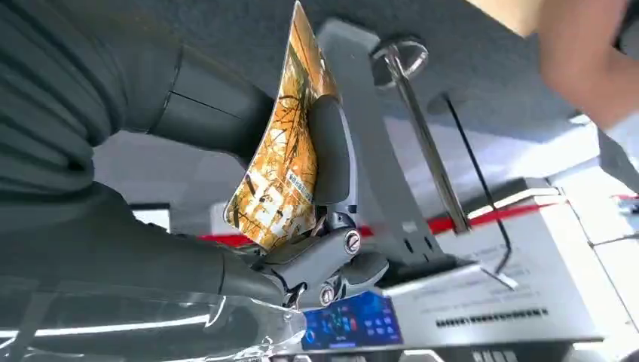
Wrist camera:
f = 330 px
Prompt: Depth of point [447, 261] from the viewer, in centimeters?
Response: 108.1 centimetres

